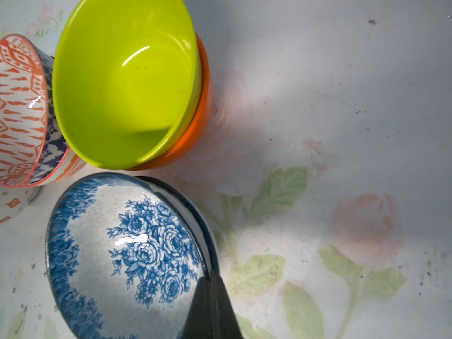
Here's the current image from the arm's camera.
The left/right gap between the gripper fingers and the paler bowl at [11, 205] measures 21 cm to the left.
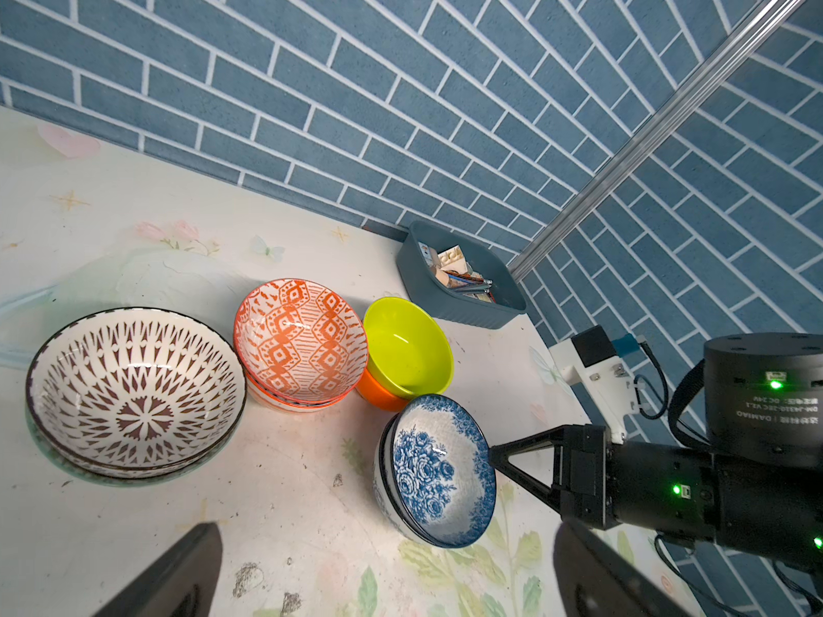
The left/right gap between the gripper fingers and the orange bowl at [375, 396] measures 1 cm to the left.
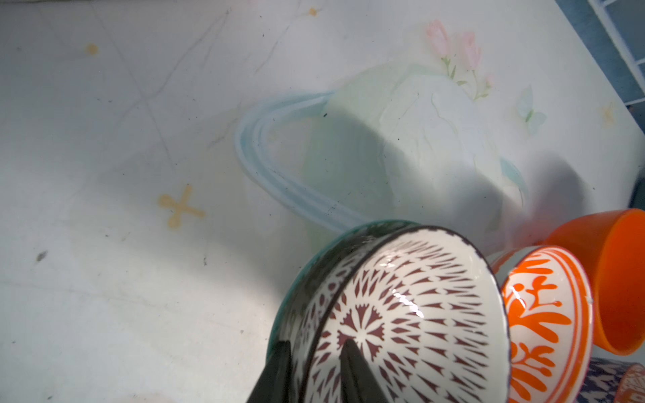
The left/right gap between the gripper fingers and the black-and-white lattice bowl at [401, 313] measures 6 cm to the right.
